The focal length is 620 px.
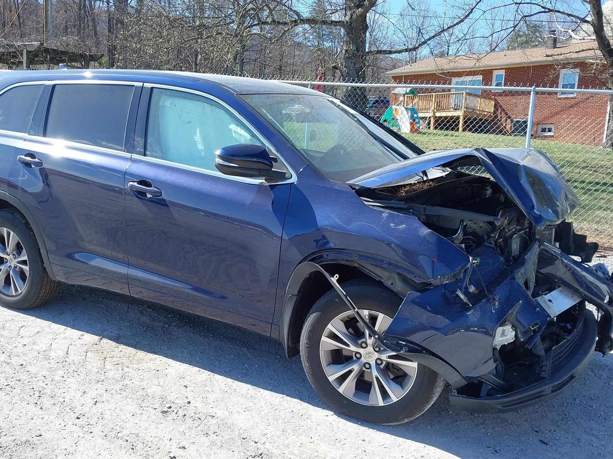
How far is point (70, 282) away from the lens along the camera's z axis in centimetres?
467

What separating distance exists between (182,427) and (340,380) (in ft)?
3.07

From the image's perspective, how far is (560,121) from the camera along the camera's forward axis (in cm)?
2779

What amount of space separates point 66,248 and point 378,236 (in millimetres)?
2476

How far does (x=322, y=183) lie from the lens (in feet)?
12.0

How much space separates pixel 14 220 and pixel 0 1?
123ft

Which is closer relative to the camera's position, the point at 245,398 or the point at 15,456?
the point at 15,456

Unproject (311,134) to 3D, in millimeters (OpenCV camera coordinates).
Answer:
(32, -655, 4334)

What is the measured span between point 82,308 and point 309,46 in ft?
35.4

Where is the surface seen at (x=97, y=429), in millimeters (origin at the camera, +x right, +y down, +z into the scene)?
(-1162, 1116, 3380)

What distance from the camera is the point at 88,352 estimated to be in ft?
14.2

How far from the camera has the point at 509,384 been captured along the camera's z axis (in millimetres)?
3357

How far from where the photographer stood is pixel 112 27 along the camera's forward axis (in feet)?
86.3

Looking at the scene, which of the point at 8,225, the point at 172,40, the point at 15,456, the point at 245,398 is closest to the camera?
the point at 15,456

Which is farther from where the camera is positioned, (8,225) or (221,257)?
(8,225)

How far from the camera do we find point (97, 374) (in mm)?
4018

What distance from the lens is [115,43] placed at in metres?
21.8

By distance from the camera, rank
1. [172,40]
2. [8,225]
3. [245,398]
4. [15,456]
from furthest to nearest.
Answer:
[172,40]
[8,225]
[245,398]
[15,456]

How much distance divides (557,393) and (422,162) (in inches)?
55.6

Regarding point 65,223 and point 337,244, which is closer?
point 337,244

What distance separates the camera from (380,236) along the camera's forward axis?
3.37 m

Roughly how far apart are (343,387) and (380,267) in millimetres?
754

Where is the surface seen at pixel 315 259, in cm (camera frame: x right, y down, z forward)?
(5, 18, 359)
